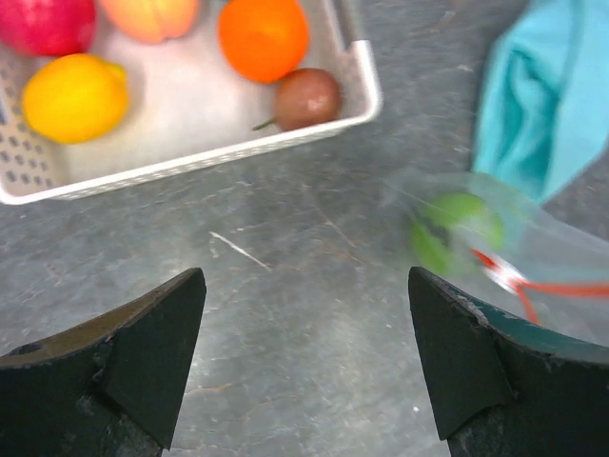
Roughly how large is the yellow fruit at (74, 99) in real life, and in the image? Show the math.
True size ~ 6.5 cm
Endpoints: (70, 55), (79, 141)
Size in pixels = sqrt((79 - 70)**2 + (141 - 55)**2) = 86 px
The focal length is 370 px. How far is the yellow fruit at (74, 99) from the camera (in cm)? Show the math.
Distance from the camera = focal length * true size / size in pixels = 370 * 6.5 / 86 = 28.0 cm
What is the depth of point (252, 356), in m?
0.37
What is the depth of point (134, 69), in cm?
34.3
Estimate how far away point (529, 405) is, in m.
0.07
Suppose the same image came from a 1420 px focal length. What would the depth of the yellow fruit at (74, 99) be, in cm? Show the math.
Distance from the camera = focal length * true size / size in pixels = 1420 * 6.5 / 86 = 107.3 cm
